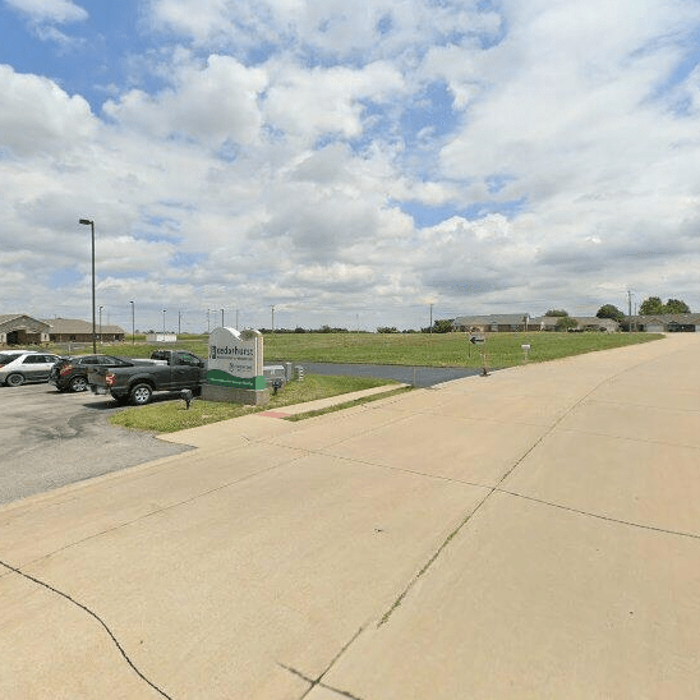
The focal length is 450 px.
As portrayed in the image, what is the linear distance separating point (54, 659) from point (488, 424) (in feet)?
28.2

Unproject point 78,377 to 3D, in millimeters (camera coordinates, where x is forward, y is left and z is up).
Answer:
(18392, 11000, -1129)

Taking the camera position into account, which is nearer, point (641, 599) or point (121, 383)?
point (641, 599)

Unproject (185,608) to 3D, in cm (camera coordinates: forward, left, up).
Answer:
(357, 127, -201)

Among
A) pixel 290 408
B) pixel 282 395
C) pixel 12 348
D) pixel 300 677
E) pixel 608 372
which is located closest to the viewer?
pixel 300 677

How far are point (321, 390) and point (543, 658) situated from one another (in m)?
12.8

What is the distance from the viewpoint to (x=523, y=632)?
3.25 meters

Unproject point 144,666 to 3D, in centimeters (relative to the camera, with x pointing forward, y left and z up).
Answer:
(299, 132, -204)

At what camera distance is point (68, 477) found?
7.05 meters

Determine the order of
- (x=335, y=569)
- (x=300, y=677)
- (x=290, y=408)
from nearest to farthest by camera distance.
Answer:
(x=300, y=677) < (x=335, y=569) < (x=290, y=408)

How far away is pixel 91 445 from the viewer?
360 inches

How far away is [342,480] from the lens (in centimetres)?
654

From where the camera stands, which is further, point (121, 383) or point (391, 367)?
point (391, 367)

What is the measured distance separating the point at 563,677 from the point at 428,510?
103 inches

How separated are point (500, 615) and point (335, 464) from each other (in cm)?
415

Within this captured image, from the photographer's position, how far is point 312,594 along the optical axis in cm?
374

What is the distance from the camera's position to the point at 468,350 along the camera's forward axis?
124 feet

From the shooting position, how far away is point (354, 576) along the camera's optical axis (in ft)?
13.2

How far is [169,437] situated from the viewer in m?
9.50

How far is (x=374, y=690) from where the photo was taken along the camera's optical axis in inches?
110

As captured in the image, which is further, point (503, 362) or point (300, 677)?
point (503, 362)

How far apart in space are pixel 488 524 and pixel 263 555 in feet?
7.99

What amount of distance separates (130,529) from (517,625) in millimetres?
3991
